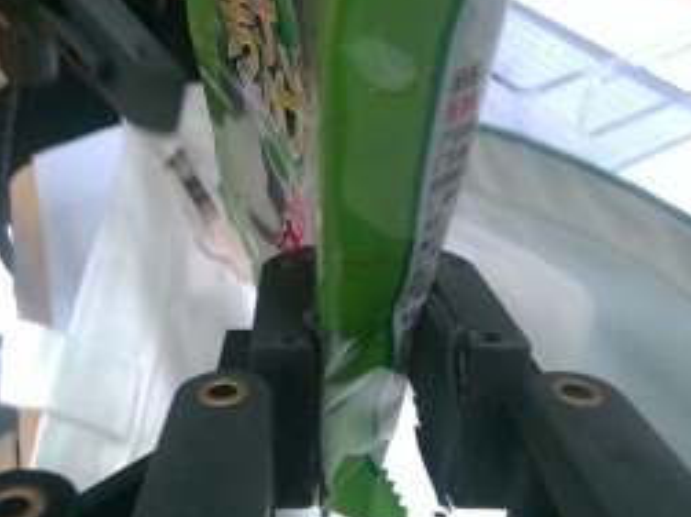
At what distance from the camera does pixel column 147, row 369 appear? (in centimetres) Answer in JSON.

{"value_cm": 19}

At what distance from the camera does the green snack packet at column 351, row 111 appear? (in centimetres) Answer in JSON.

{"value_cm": 6}

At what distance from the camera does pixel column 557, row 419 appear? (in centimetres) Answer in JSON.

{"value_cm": 7}

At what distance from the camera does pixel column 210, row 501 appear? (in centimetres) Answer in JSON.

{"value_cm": 5}

